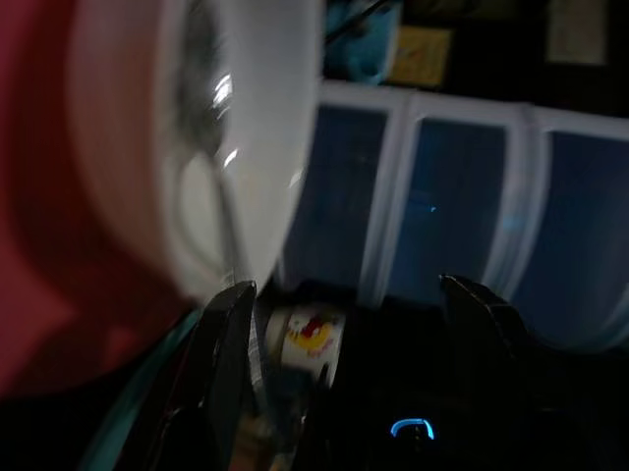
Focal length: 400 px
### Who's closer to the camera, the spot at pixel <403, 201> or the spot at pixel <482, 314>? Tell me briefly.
The spot at pixel <482, 314> is closest.

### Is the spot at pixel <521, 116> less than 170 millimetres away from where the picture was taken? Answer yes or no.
no

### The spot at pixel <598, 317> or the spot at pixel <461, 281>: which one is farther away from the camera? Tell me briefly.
The spot at pixel <598, 317> is further away.

